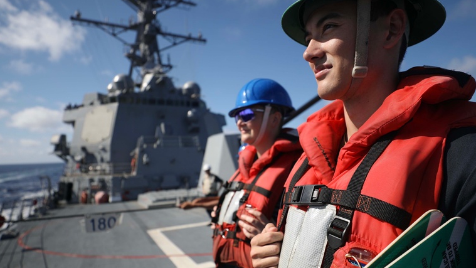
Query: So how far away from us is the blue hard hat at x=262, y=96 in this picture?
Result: 146.6 cm.
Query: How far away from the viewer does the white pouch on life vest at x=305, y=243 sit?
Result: 67.6 cm.
